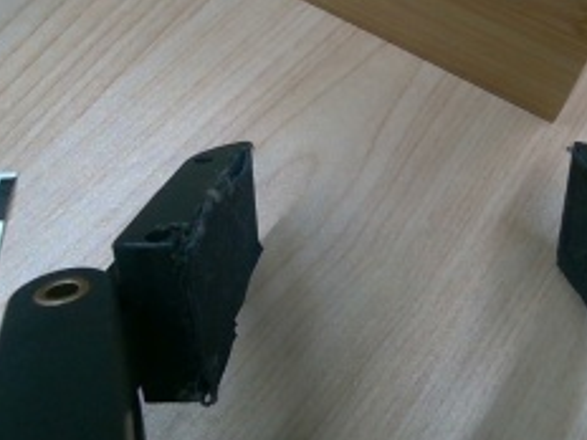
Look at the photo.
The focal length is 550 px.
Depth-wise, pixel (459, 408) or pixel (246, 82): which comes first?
Pixel (459, 408), by the look of it.
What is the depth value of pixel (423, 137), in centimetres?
I'd say 11.4cm.
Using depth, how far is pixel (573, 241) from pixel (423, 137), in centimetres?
Around 3.9cm.
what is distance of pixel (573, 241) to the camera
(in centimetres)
8.7cm, roughly.
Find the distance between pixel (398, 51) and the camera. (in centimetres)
It's 12.4cm away.
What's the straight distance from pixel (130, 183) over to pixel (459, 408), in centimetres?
About 7.7cm.
